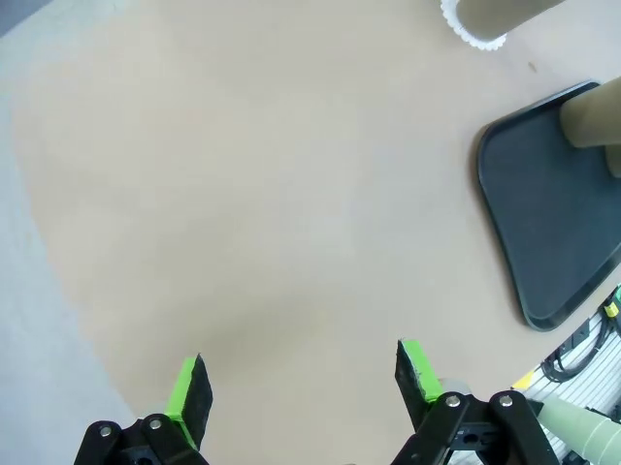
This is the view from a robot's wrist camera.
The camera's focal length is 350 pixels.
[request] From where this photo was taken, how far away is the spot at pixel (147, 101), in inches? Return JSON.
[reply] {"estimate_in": 11.4}
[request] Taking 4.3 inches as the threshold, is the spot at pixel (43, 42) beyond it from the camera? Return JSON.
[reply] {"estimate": true}
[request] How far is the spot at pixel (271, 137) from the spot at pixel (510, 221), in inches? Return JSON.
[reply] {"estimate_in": 10.7}
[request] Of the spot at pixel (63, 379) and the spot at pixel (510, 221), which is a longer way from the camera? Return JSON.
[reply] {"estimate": "spot at pixel (510, 221)"}
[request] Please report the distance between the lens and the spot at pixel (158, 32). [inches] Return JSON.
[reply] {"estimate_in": 11.3}
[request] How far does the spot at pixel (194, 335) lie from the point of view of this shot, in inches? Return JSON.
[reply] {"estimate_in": 12.0}
